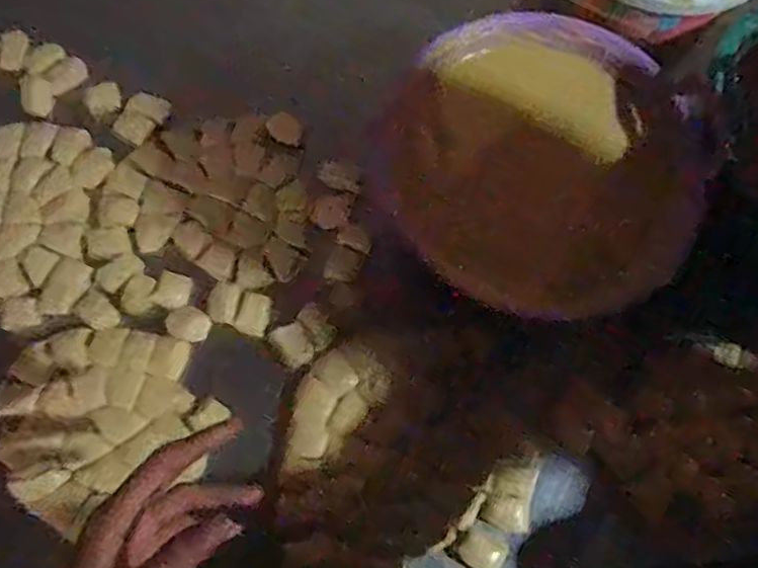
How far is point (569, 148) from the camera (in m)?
0.586
